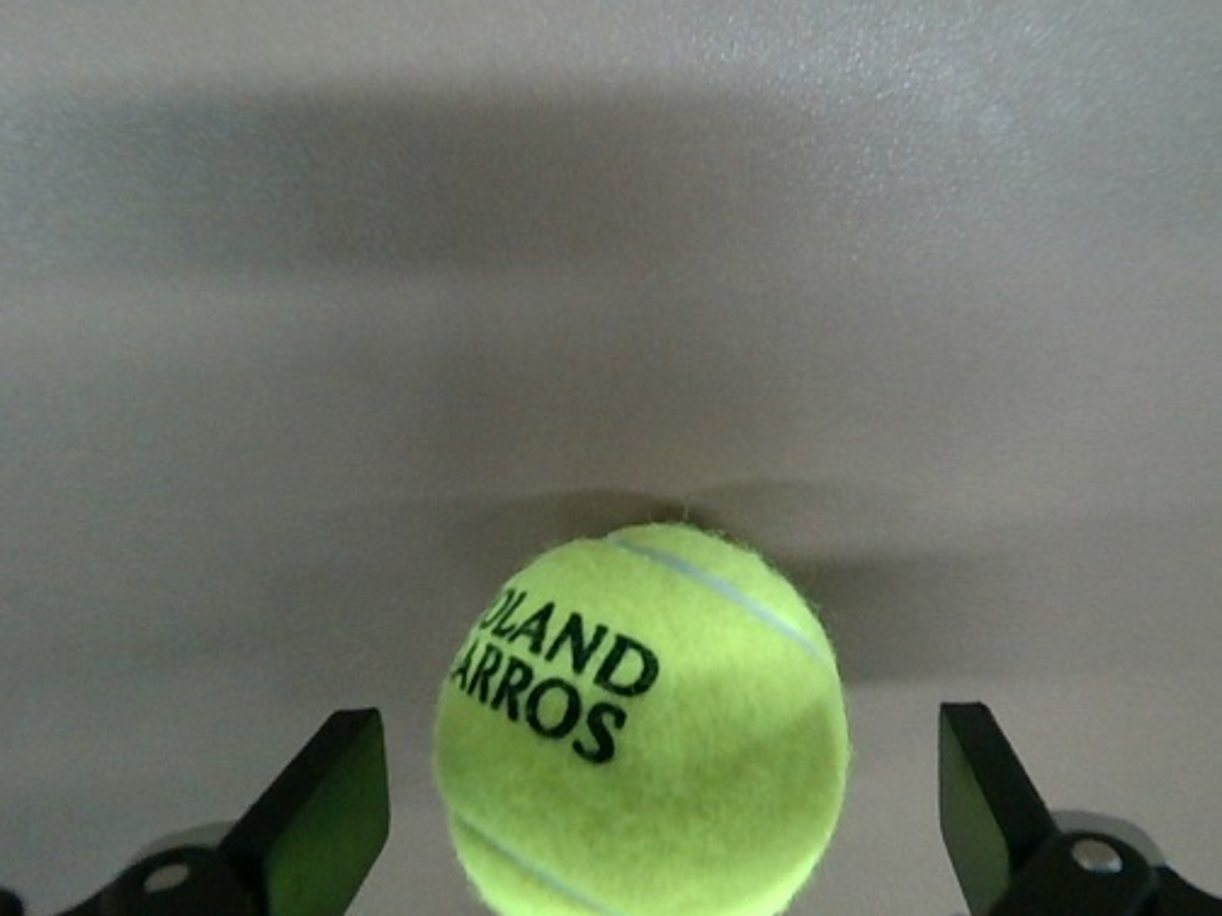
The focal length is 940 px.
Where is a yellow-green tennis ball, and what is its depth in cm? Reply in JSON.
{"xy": [640, 754], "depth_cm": 13.1}
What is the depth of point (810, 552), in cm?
18.3
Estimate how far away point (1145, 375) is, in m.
0.177
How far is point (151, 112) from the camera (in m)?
0.157
